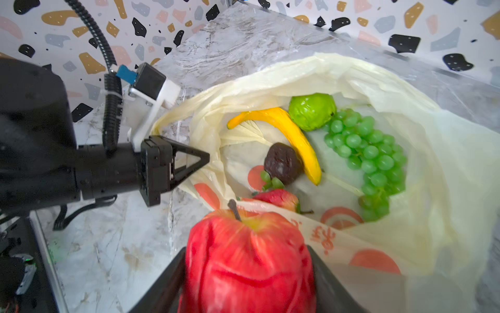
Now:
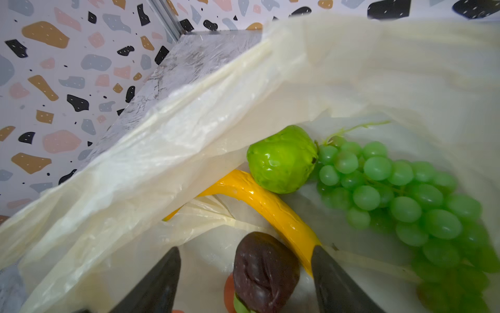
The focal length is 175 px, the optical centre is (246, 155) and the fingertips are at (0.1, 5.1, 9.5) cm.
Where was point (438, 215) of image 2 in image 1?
[385, 157]
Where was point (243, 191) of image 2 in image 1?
[279, 121]
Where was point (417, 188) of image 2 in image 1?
[381, 145]
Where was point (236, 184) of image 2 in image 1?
[275, 116]
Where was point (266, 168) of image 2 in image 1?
[303, 106]
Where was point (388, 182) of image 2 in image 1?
[367, 139]
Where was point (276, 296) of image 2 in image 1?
[290, 172]
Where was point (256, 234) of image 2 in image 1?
[284, 142]
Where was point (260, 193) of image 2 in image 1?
[291, 123]
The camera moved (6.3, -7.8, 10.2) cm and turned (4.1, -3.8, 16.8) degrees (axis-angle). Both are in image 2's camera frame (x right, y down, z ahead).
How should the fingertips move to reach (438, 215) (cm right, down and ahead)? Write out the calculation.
In image 1: (385, 157)
Lens distortion: small
With the camera's turn undone = (385, 157) rotated by (-4.1, 3.8, -16.8) degrees = (400, 126)
Shift in y = 126 - 215 = -89 px
Pixels from centre = 126 - 155 = -29 px
Depth = (focal length × move down - pixels from centre × move ahead) / shift = (175 × (-7.8) - (-29) × 10.2) / (-89) = (-1365 - (-295.8)) / (-89) = -1069.2 / (-89) = 12.0 cm
Right of the camera ≈ 13.2 cm
Down from the camera ≈ 3.8 cm
From the fingertips = (right, down, depth) - fingertips = (13.2, 3.8, 12.0) - (0.1, 5.1, 9.5) = (13.1, -1.3, 2.5) cm
Is that point where the fingertips would close? no
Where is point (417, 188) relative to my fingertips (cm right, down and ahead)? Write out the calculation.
In image 1: (381, 145)
Lens distortion: small
With the camera's turn undone = (381, 145) rotated by (-4.1, 3.8, -16.8) degrees = (392, 115)
Shift in y = 115 - 188 = -73 px
Pixels from centre = 115 - 155 = -40 px
Depth = (focal length × move down - pixels from centre × move ahead) / shift = (175 × (-7.8) - (-40) × 10.2) / (-73) = (-1365 - (-408)) / (-73) = -957 / (-73) = 13.1 cm
Right of the camera ≈ 12.8 cm
Down from the camera ≈ 2.3 cm
From the fingertips = (right, down, depth) - fingertips = (12.8, 2.3, 13.1) - (0.1, 5.1, 9.5) = (12.7, -2.8, 3.6) cm
Is that point where the fingertips would close? no
